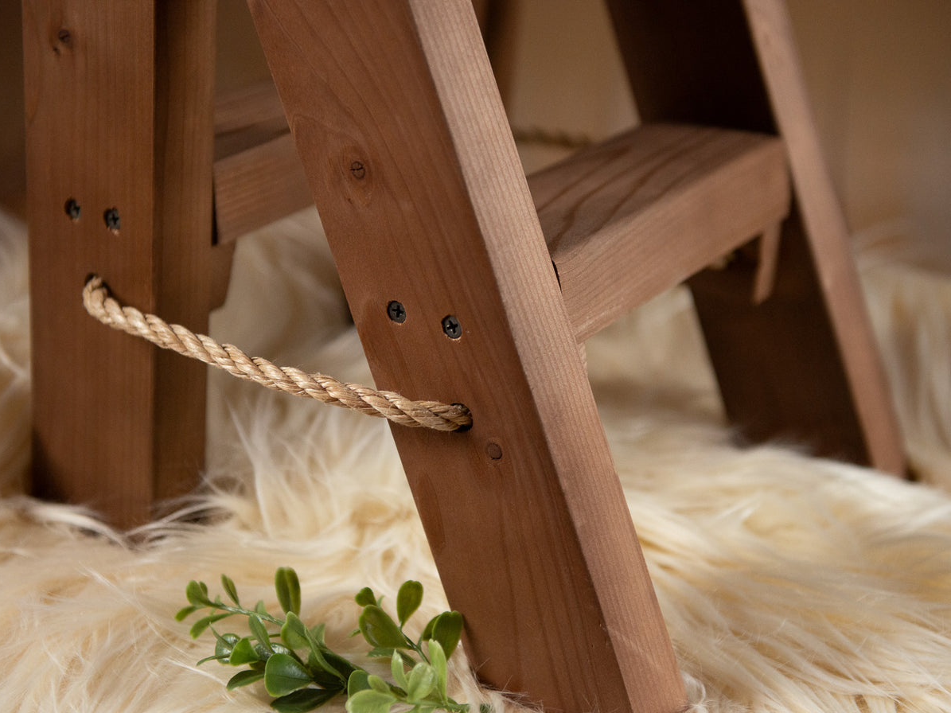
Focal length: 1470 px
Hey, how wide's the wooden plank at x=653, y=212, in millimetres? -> About 85 mm.
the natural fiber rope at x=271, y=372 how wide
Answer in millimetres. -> About 10 mm.
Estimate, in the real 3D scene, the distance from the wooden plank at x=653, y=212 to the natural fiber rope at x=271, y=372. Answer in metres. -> About 0.222 m.
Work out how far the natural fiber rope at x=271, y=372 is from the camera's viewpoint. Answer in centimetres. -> About 68.1 cm.
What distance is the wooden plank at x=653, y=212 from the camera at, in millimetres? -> About 765 mm.
